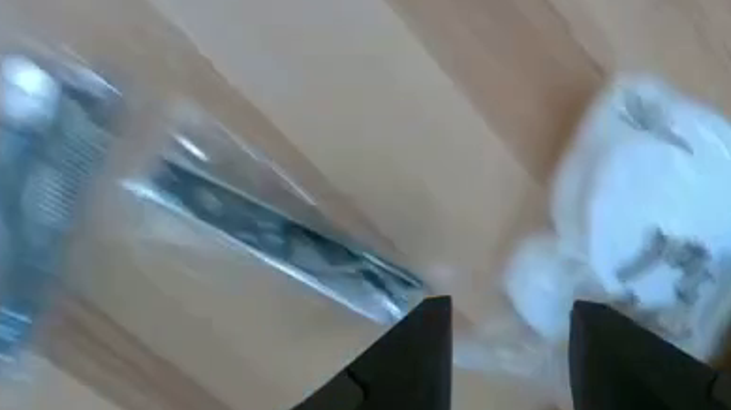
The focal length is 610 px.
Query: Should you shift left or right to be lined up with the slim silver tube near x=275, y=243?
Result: left
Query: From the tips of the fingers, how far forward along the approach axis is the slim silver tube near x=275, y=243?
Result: ~59 millimeters
